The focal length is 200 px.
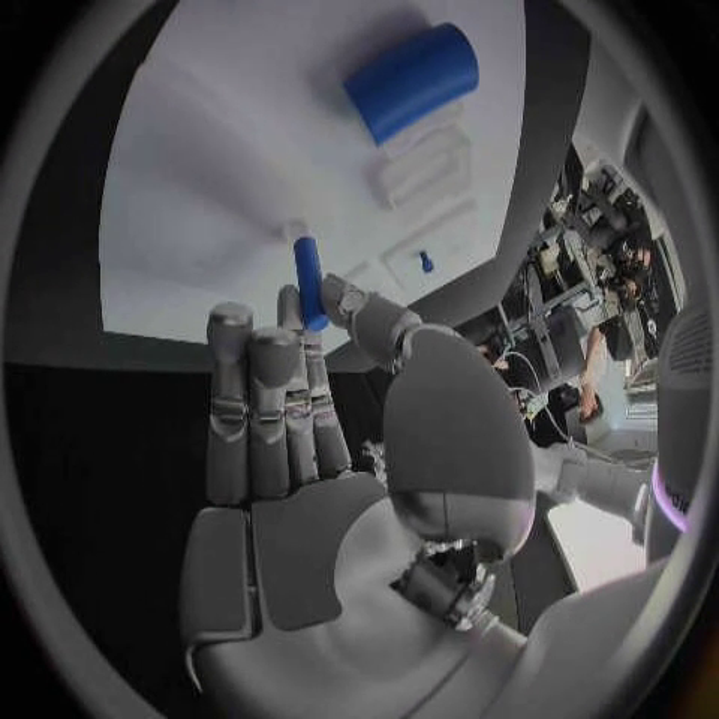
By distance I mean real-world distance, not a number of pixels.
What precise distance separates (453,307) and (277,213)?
1.494 feet

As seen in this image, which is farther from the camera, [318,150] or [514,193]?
[514,193]

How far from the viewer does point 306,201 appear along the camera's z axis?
12.1 cm

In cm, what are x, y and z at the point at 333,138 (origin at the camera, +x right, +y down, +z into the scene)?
(-1.2, -10.3, 9.0)

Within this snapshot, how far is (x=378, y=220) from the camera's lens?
0.526 feet

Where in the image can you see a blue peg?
(306, 280)

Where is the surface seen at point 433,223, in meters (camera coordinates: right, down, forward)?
(0.081, -0.110, 0.177)

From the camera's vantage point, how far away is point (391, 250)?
0.665 ft

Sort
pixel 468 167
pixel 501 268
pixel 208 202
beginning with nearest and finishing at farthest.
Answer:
1. pixel 208 202
2. pixel 468 167
3. pixel 501 268

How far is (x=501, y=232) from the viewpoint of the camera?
218 mm

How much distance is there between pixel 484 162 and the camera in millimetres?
118

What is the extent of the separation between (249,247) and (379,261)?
137mm

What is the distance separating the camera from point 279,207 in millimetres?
117

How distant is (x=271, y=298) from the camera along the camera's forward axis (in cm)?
20.5

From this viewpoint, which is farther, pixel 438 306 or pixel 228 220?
pixel 438 306

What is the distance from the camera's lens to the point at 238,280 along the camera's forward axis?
0.523 ft

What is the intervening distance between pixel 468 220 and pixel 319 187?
0.167 metres

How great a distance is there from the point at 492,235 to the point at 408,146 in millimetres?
198
